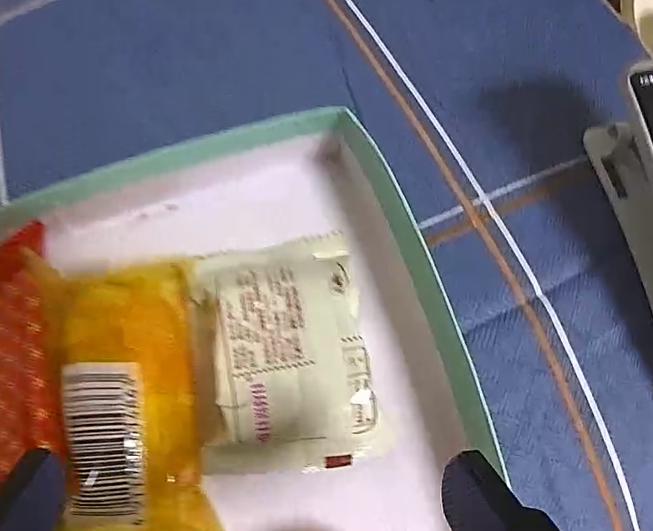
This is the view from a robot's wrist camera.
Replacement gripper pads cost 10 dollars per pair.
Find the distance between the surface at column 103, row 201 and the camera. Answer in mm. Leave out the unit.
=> 191
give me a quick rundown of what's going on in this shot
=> A wrist or gripper camera looks down at an open box holding a few wrapped packets. The box sits on a blue cloth with white and orange lines, and dark gripper tips show at the bottom edge. Part of a pale device is visible on the right.
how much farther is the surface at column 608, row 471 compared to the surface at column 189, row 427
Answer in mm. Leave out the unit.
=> 33
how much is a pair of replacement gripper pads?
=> 10 dollars
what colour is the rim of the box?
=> Green
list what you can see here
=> An open box, three wrapped packets, a lined cloth, dark gripper tips and part of a pale device at the right edge.
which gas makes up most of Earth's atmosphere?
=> Nitrogen
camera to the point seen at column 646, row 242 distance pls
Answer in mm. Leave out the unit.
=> 215
